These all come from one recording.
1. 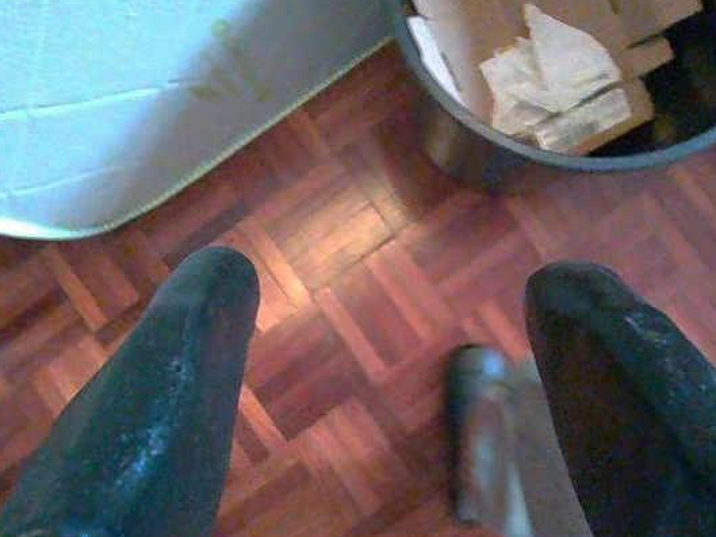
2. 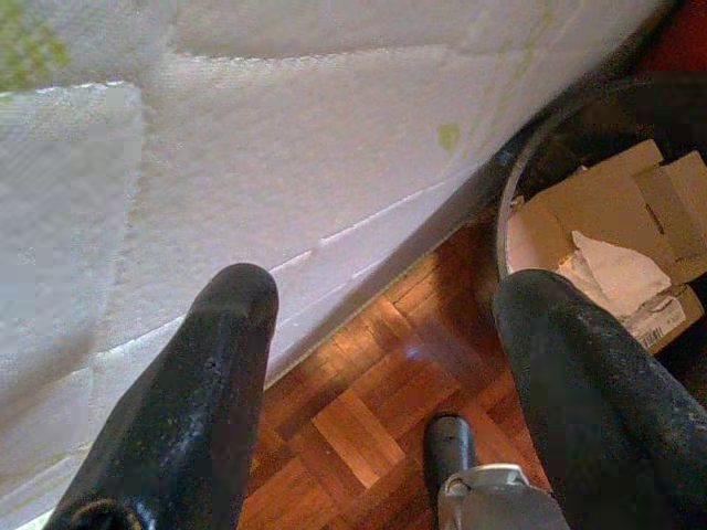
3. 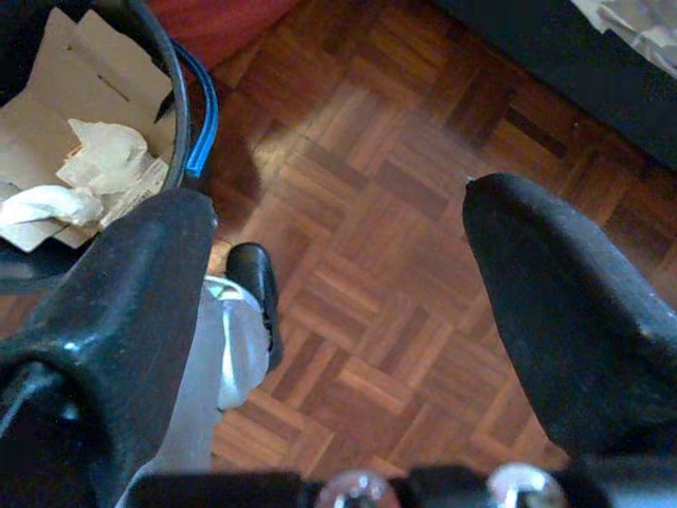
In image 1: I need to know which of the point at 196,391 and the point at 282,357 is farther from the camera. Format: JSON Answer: {"value": "point at 282,357"}
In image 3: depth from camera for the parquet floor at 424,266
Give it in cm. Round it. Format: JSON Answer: {"value_cm": 67}
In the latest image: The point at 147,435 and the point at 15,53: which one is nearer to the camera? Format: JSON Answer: {"value": "point at 147,435"}
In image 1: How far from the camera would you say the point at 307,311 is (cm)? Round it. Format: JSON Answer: {"value_cm": 65}
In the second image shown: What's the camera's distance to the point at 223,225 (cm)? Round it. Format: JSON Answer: {"value_cm": 13}
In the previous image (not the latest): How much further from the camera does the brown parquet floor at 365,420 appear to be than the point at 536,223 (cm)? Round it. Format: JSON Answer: {"value_cm": 13}
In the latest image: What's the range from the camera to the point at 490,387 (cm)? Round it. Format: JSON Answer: {"value_cm": 69}
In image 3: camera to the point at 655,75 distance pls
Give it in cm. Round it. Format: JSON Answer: {"value_cm": 56}
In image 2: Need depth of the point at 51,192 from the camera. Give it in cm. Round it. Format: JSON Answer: {"value_cm": 8}
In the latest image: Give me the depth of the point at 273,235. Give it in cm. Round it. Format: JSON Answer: {"value_cm": 65}
